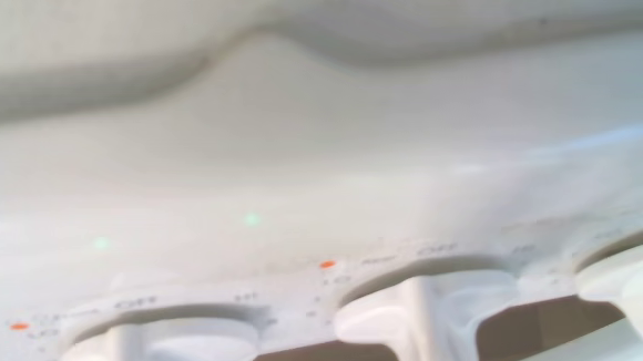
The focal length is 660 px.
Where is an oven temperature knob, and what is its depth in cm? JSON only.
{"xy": [185, 348], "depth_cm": 15.9}
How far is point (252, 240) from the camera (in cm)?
13.2
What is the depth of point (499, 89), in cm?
12.8
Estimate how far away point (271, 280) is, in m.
0.154
